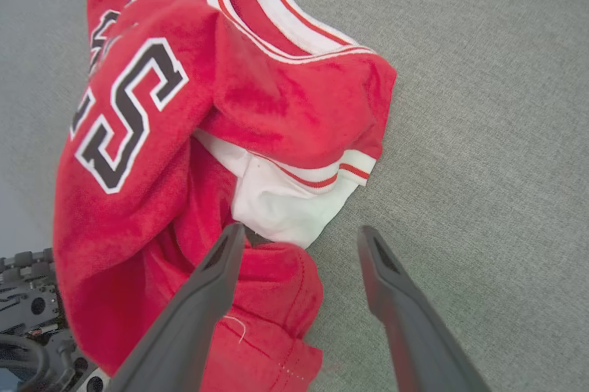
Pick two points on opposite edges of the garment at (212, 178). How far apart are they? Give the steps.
Actual span ≈ 14.0 cm
Endpoints: (61, 157), (346, 198)
Span in pixels = √((346 - 61)² + (198 - 157)²) = 288 px
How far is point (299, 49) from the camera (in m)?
0.189
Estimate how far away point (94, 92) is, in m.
0.120
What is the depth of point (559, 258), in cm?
15.2
